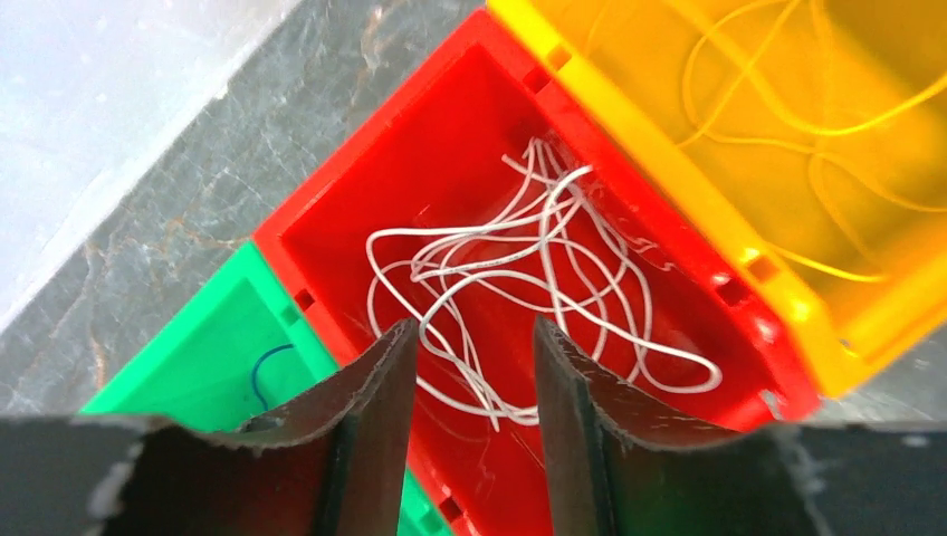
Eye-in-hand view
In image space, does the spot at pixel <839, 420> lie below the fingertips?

Yes.

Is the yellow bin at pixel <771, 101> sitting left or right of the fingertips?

Confirmed: right.

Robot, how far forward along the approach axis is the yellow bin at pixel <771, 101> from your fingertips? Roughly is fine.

Still 4 in.

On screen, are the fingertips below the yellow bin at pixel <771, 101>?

Yes.

